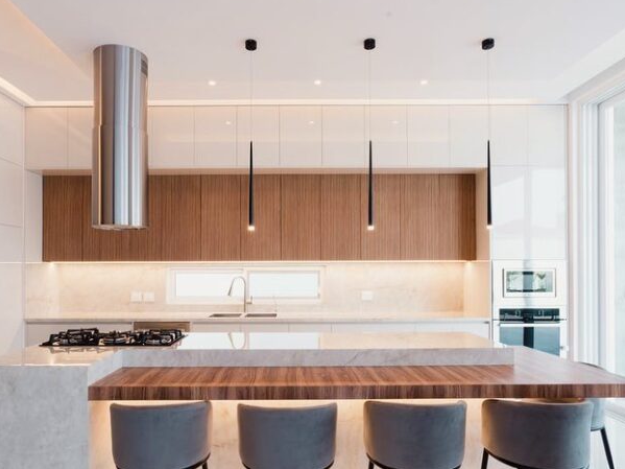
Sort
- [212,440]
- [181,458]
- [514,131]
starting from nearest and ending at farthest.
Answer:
[181,458], [212,440], [514,131]

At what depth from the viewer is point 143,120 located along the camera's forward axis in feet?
11.1

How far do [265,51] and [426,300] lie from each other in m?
3.24

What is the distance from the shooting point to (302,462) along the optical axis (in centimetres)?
212

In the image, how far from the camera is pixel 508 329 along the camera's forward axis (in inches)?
187

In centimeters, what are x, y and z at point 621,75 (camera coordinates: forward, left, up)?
(449, -259, 132)

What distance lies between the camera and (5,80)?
4101 mm

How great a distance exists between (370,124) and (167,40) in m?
2.37

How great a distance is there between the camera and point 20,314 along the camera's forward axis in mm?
4401

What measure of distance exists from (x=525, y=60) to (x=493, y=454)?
2764mm

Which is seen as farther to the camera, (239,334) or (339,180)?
(339,180)

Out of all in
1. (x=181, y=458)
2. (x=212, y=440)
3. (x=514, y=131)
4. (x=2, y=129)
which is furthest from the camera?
(x=514, y=131)

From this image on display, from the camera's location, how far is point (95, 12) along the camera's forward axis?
278 cm

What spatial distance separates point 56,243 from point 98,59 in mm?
2419

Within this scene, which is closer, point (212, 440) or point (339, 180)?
point (212, 440)

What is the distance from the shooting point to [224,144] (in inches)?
191

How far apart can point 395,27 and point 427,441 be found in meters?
2.44

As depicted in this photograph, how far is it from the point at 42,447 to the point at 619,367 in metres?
4.96

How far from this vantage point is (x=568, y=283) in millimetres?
4907

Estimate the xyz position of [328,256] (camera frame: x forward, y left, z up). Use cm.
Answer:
(507, -14, -25)

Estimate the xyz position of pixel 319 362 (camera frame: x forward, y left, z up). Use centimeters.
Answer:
(275, -3, -76)

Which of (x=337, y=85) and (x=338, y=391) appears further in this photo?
(x=337, y=85)

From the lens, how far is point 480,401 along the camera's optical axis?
2.88 meters
